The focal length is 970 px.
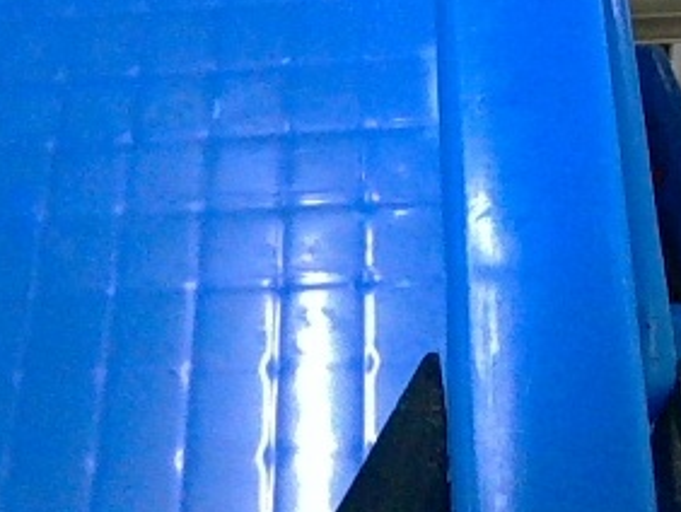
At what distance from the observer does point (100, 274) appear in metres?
0.257

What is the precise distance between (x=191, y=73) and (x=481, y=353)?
20.7 centimetres

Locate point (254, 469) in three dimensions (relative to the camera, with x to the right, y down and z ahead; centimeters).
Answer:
(-1.9, 4.9, 23.4)

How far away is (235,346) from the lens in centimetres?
24.6

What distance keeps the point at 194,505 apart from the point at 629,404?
0.563ft

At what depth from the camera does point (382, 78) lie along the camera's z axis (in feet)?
0.874

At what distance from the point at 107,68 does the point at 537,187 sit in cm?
21.5

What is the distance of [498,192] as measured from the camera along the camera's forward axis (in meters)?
0.084

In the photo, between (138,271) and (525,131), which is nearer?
(525,131)

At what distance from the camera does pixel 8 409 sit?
0.249 metres

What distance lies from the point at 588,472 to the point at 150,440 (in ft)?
0.586

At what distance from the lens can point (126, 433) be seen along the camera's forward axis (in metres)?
0.242

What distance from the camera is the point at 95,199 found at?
0.263 meters

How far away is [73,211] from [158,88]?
0.040 meters

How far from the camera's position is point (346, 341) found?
0.793 feet

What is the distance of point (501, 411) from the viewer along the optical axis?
0.077 m

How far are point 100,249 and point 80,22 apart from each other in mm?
72

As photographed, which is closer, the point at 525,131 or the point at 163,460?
the point at 525,131

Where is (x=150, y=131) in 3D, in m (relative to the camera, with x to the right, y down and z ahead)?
(-0.051, -0.034, 0.267)

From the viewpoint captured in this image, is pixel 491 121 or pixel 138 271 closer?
pixel 491 121

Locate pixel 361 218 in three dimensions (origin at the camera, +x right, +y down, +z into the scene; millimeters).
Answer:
(6, -10, 253)
